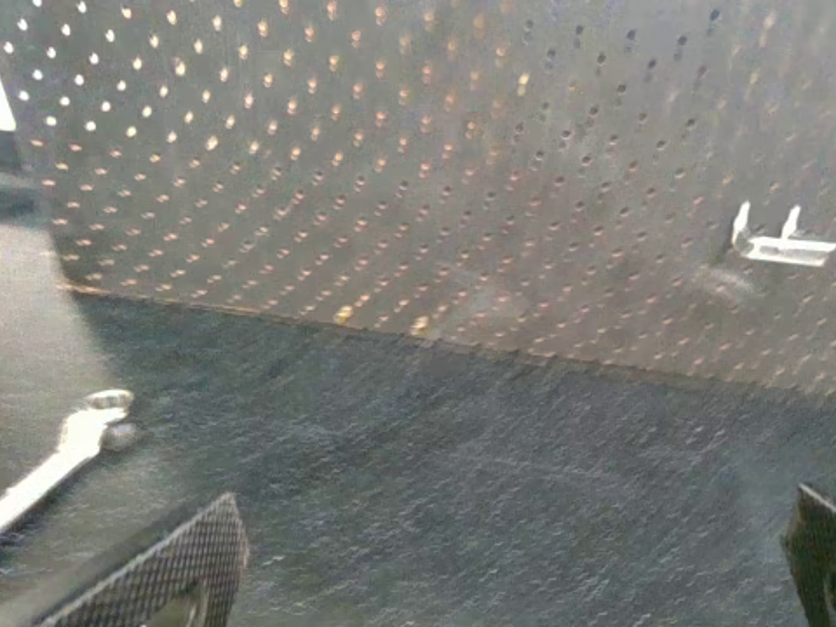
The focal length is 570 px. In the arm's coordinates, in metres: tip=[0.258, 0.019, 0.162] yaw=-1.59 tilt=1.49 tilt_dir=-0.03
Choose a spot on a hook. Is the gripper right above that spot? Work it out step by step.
Hook: pixel (777, 244)
Spot straight below the gripper: below the picture
Gap right in the picture ~ 0.144 m
Gap up in the picture ~ 0.237 m
Picture right, in the arm's axes = (cos(yaw), sin(yaw)) = (cos(-1.59), sin(-1.59)) = (-0.019, -1.000)
Picture up, in the arm's axes = (-sin(yaw), cos(yaw)) = (1.000, -0.019)
Move = gap right * picture right + gap up * picture up = 0.144 * (-0.019, -1.000) + 0.237 * (1.000, -0.019) = (0.234, -0.149) m
New position = tip + move = (0.258, 0.019) + (0.234, -0.149) = (0.492, -0.130) m
Distance to move = sqrt(0.234**2 + (-0.149)**2) = 0.277 m
Lined up (within 0.02 m)? 0.277 >= 0.02, so no
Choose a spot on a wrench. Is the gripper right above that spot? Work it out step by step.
Wrench: pixel (44, 471)
Spot straight below the gripper: below the picture
Gap right in the picture ~ -0.213 m
Gap up in the picture ~ 0.113 m
Picture right, in the arm's axes = (cos(yaw), sin(yaw)) = (cos(-1.59), sin(-1.59)) = (-0.019, -1.000)
Picture up, in the arm's axes = (-sin(yaw), cos(yaw)) = (1.000, -0.019)
Move = gap right * picture right + gap up * picture up = -0.213 * (-0.019, -1.000) + 0.113 * (1.000, -0.019) = (0.117, 0.211) m
New position = tip + move = (0.258, 0.019) + (0.117, 0.211) = (0.375, 0.230) m
Distance to move = sqrt(0.117**2 + 0.211**2) = 0.241 m
Lined up (within 0.02 m)? 0.241 >= 0.02, so no
